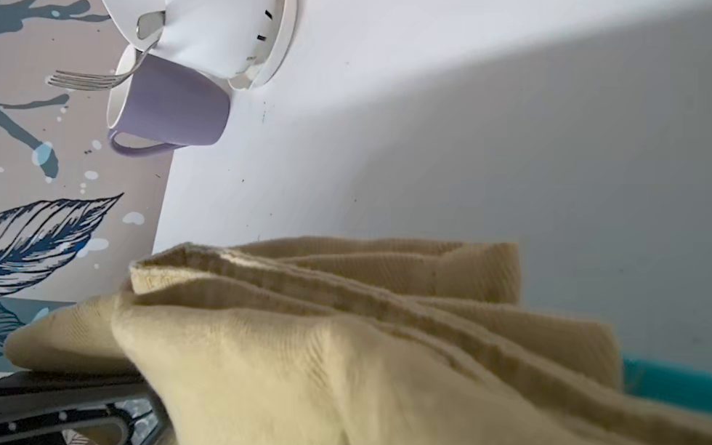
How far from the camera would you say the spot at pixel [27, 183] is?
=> ~0.599 m
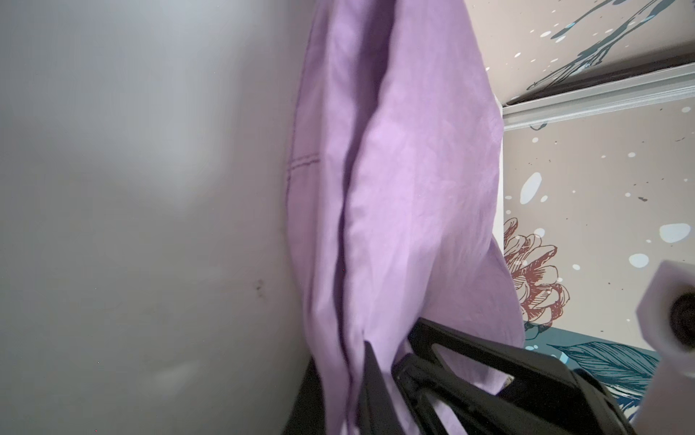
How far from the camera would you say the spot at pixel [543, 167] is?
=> ~0.506 m
